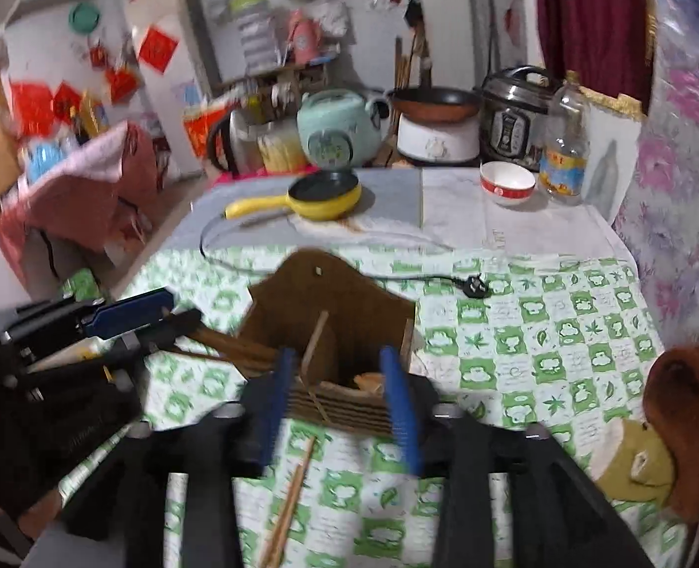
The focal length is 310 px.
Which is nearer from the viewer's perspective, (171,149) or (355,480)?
(355,480)

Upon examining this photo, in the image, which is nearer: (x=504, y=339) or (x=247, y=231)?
(x=504, y=339)

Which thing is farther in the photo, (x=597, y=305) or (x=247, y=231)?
(x=247, y=231)

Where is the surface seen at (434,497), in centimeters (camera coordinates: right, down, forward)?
(8.4, 20.7, 23.4)

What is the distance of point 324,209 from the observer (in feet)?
1.84

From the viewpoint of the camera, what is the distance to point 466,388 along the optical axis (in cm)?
30.8

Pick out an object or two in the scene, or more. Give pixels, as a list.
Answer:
- brown plush toy (685,435)

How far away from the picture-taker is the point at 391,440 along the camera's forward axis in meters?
0.29

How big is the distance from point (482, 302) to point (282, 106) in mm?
1778

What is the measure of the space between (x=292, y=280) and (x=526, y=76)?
2.678 feet

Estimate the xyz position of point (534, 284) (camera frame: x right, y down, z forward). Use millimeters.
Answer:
(274, 2, 390)

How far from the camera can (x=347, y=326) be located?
0.833 feet

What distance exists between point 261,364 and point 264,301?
5.5cm

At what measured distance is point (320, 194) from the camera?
0.58m

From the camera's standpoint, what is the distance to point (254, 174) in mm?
905

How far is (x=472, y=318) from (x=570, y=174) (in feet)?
1.34

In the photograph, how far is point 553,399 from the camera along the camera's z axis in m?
0.27

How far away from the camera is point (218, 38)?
63.84 inches
